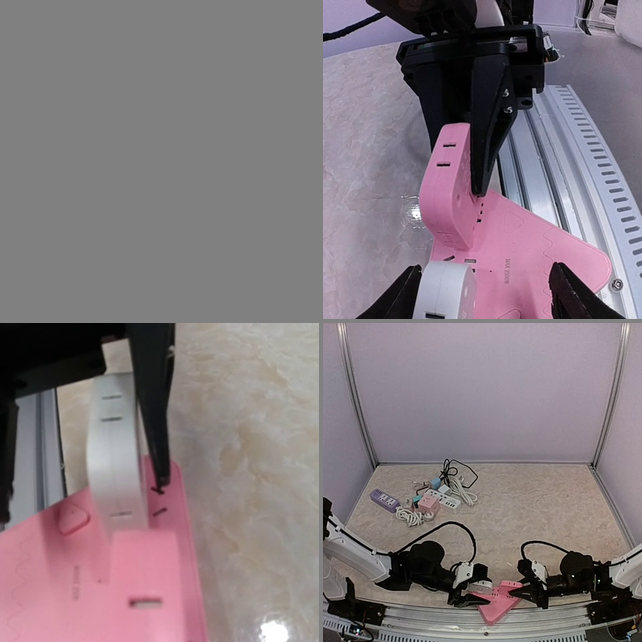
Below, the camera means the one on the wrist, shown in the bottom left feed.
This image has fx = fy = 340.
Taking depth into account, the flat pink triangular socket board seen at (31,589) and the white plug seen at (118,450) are 7.0 cm apart.
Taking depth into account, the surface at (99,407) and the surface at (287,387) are 19.9 cm apart.
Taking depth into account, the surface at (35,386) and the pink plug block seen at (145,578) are 12.7 cm apart.
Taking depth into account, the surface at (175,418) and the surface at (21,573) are 16.5 cm apart.
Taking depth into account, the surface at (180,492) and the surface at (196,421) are 10.2 cm apart.
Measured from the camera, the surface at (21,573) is 13.4 cm away.
